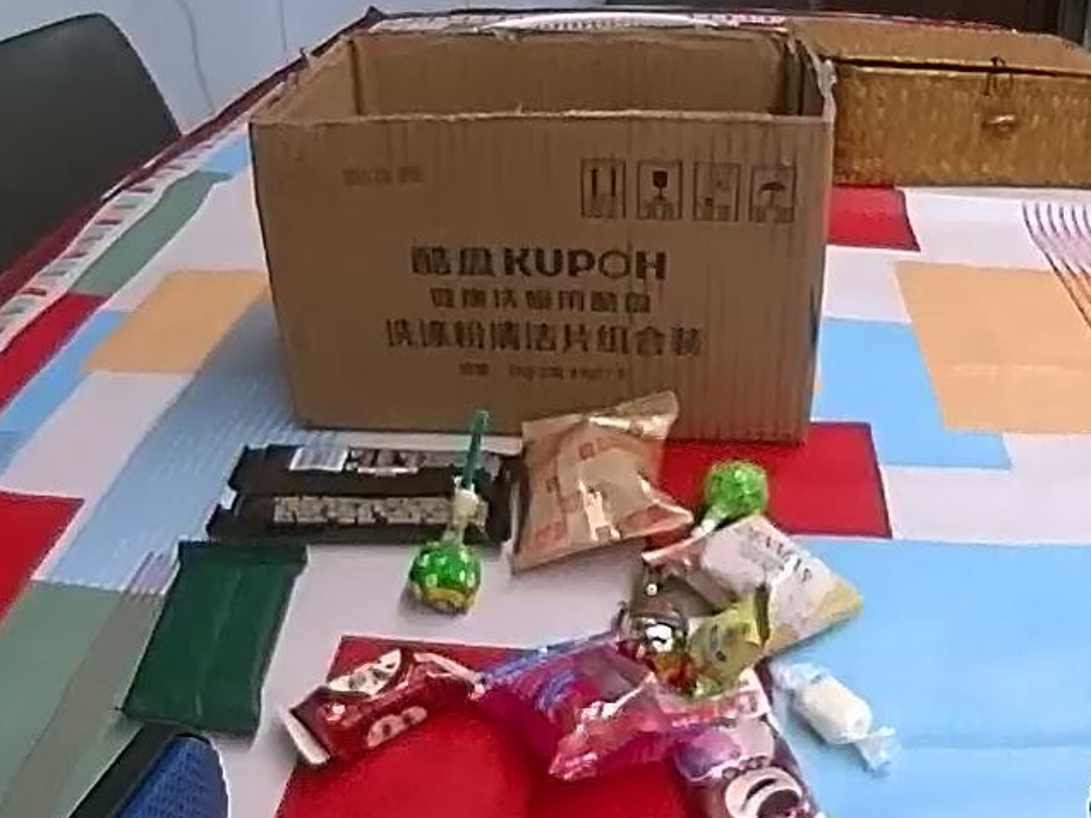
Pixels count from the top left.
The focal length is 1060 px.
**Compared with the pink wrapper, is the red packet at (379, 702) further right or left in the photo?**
left

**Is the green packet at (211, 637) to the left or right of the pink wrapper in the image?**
left

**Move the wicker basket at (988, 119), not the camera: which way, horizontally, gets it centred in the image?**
left

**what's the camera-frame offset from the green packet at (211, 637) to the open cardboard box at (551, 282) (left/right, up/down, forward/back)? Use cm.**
11.2 to the right, 12.9 up, 7.5 forward

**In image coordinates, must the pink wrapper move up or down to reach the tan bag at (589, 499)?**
up

